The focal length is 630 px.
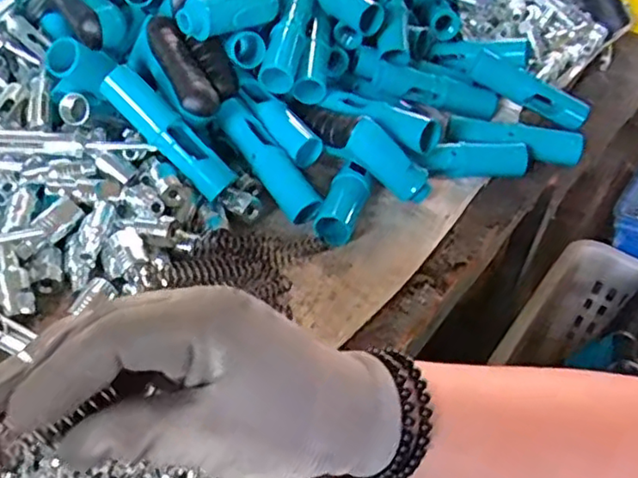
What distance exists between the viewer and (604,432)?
0.32m

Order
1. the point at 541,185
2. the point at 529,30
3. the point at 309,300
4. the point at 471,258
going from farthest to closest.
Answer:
the point at 529,30
the point at 541,185
the point at 471,258
the point at 309,300

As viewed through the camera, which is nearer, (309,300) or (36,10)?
(309,300)

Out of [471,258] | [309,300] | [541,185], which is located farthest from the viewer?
[541,185]

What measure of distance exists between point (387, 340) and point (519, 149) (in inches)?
9.52

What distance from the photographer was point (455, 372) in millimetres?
318

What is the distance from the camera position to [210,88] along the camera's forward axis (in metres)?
0.50

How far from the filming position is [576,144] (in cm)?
59.2

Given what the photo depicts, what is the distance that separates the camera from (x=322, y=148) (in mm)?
528

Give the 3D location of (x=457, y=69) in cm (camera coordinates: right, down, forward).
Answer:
(14.4, -17.6, 65.0)

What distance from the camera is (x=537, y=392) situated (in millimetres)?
324

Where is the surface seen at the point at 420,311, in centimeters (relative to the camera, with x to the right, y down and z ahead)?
(7.3, 5.3, 45.4)

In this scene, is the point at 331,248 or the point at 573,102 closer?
the point at 331,248

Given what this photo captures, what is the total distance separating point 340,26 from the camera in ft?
2.01

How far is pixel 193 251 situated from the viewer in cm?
44.8

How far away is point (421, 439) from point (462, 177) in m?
0.34

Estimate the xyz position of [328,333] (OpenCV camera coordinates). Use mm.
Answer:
(7, 64, 428)

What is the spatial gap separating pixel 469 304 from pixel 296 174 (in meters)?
0.53

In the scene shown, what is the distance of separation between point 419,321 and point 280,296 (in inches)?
3.96

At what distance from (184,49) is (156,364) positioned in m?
0.36

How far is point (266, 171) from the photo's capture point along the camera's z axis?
0.51 m

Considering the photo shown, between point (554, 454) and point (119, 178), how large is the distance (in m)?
0.36

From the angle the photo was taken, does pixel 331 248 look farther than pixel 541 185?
No
